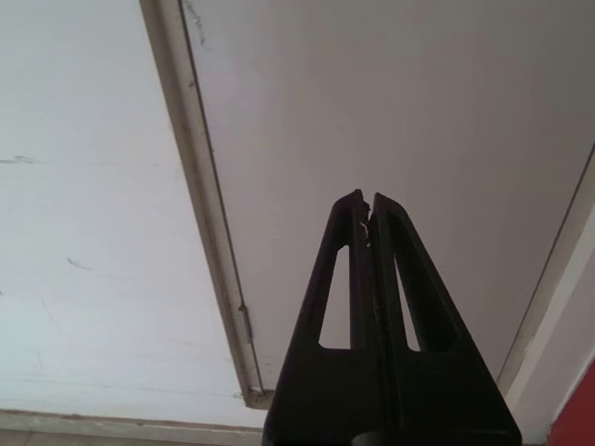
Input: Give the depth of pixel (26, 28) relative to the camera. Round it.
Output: 0.55m
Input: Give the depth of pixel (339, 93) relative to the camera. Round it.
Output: 0.58m
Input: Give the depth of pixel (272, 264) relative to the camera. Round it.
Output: 0.79m
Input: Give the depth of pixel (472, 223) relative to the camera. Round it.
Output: 0.68m
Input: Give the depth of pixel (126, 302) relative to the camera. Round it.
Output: 0.86m
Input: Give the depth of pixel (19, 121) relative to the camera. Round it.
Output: 0.63m
